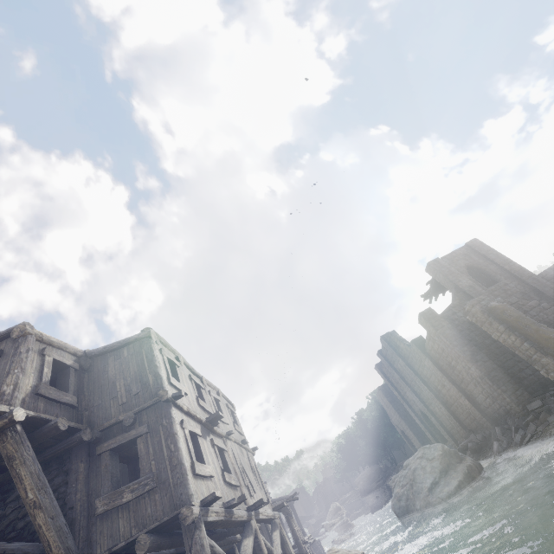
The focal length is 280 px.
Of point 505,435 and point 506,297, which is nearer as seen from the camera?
point 505,435

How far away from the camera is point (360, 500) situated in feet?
198

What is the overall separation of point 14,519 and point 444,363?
28010mm

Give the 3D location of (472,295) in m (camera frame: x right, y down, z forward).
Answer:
(16.97, 1.62, 24.08)

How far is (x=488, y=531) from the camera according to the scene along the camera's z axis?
38.6 feet

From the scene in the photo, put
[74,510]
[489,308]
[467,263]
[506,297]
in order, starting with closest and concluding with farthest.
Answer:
[74,510]
[489,308]
[506,297]
[467,263]

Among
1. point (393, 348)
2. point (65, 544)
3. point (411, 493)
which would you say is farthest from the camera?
point (393, 348)

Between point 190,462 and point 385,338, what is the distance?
30.8m

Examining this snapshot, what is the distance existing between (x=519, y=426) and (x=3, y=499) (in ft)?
85.7

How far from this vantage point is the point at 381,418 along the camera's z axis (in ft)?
171

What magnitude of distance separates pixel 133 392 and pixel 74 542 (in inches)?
124

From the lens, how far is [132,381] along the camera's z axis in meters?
8.32

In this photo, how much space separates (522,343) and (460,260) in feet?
40.5

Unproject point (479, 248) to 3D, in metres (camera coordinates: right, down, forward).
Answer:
(19.92, -2.86, 27.30)

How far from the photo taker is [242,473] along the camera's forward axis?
1100 centimetres

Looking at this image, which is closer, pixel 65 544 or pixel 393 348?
pixel 65 544

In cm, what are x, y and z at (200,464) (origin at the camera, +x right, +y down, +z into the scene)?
(-208, 509, 752)

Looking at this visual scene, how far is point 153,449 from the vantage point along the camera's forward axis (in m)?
7.00

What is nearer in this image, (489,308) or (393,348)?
(489,308)

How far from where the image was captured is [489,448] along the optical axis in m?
21.7

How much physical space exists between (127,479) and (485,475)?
68.1 feet

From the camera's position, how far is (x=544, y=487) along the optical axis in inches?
466

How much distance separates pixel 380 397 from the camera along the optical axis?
45.8 m
